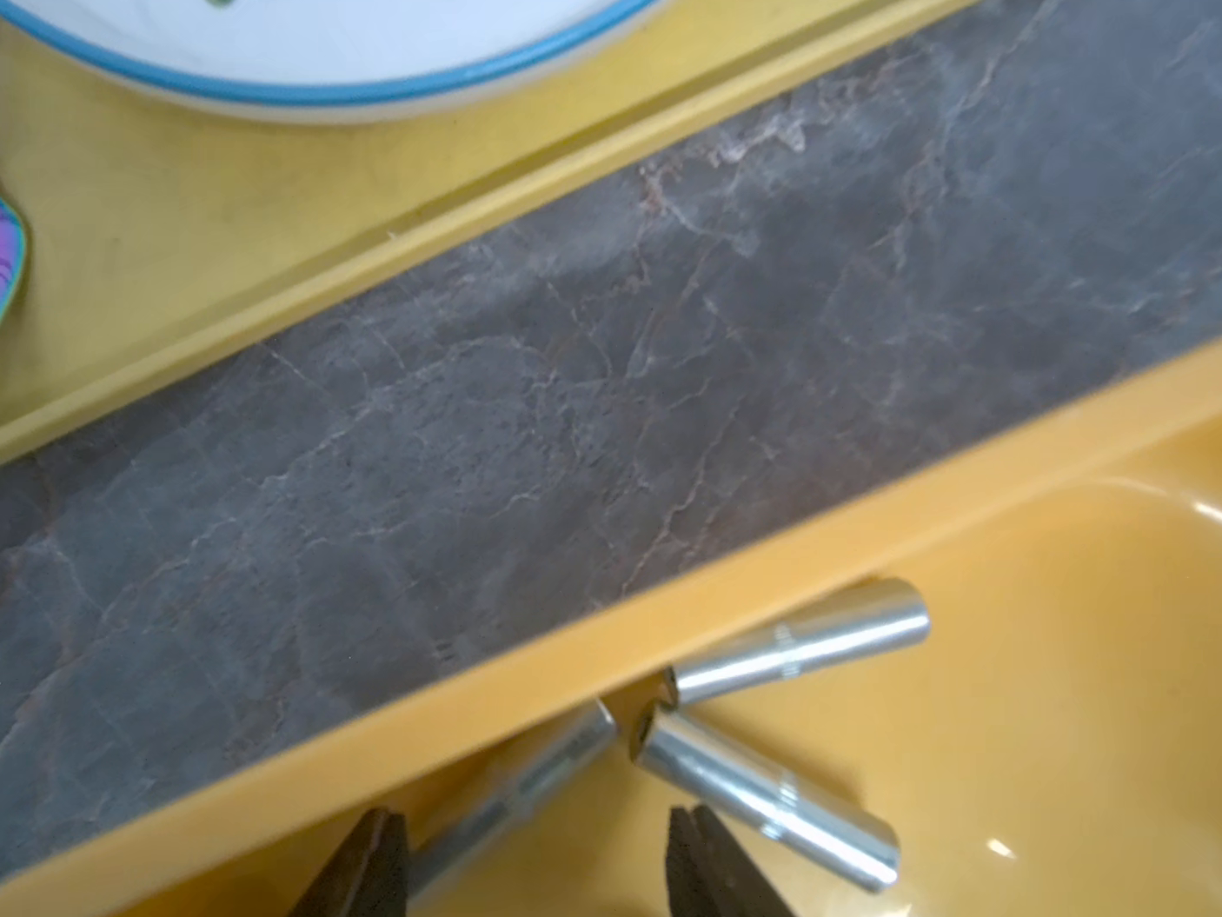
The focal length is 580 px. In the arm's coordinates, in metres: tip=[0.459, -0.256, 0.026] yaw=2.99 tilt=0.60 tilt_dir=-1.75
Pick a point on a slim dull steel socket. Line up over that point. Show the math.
Slim dull steel socket: pixel (522, 787)
Going straight down, the gripper lands at: (534, 811)
Offset right in the picture ≈ -0.003 m
Offset up in the picture ≈ 0.005 m
Picture right, in the arm's axes = (cos(yaw), sin(yaw)) = (cos(2.99), sin(2.99)) = (-0.989, 0.151)
Picture up, in the arm's axes = (-sin(yaw), cos(yaw)) = (-0.151, -0.989)
Move = offset right * picture right + offset up * picture up = -0.003 * (-0.989, 0.151) + 0.005 * (-0.151, -0.989) = (0.002, -0.005) m
New position = tip + move = (0.459, -0.256) + (0.002, -0.005) = (0.461, -0.261) m
Length of the move = sqrt(0.002^2 + (-0.005)^2) = 0.005 m
Lined up to begin with (within 0.02 m)? 0.005 < 0.02, so yes
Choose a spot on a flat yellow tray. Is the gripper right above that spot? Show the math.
Flat yellow tray: pixel (248, 200)
Going straight down, the gripper lands at: (534, 811)
Offset right in the picture ≈ -0.059 m
Offset up in the picture ≈ 0.111 m
Picture right, in the arm's axes = (cos(yaw), sin(yaw)) = (cos(2.99), sin(2.99)) = (-0.989, 0.151)
Picture up, in the arm's axes = (-sin(yaw), cos(yaw)) = (-0.151, -0.989)
Move = offset right * picture right + offset up * picture up = -0.059 * (-0.989, 0.151) + 0.111 * (-0.151, -0.989) = (0.042, -0.119) m
New position = tip + move = (0.459, -0.256) + (0.042, -0.119) = (0.501, -0.375) m
Length of the move = sqrt(0.042^2 + (-0.119)^2) = 0.126 m
Lined up (within 0.02 m)? 0.126 >= 0.02, so no
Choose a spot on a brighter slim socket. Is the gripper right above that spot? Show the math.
Brighter slim socket: pixel (764, 809)
Going straight down, the gripper lands at: (534, 811)
Offset right in the picture ≈ 0.039 m
Offset up in the picture ≈ 0.002 m
Picture right, in the arm's axes = (cos(yaw), sin(yaw)) = (cos(2.99), sin(2.99)) = (-0.989, 0.151)
Picture up, in the arm's axes = (-sin(yaw), cos(yaw)) = (-0.151, -0.989)
Move = offset right * picture right + offset up * picture up = 0.039 * (-0.989, 0.151) + 0.002 * (-0.151, -0.989) = (-0.039, 0.004) m
New position = tip + move = (0.459, -0.256) + (-0.039, 0.004) = (0.420, -0.252) m
Length of the move = sqrt((-0.039)^2 + 0.004^2) = 0.039 m
Lined up (within 0.02 m)? 0.039 >= 0.02, so no
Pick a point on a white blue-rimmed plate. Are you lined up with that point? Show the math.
White blue-rimmed plate: pixel (338, 46)
Going straight down, the gripper lands at: (534, 811)
Offset right in the picture ≈ -0.037 m
Offset up in the picture ≈ 0.133 m
Picture right, in the arm's axes = (cos(yaw), sin(yaw)) = (cos(2.99), sin(2.99)) = (-0.989, 0.151)
Picture up, in the arm's axes = (-sin(yaw), cos(yaw)) = (-0.151, -0.989)
Move = offset right * picture right + offset up * picture up = -0.037 * (-0.989, 0.151) + 0.133 * (-0.151, -0.989) = (0.017, -0.137) m
New position = tip + move = (0.459, -0.256) + (0.017, -0.137) = (0.476, -0.393) m
Length of the move = sqrt(0.017^2 + (-0.137)^2) = 0.138 m
Lined up (within 0.02 m)? 0.138 >= 0.02, so no
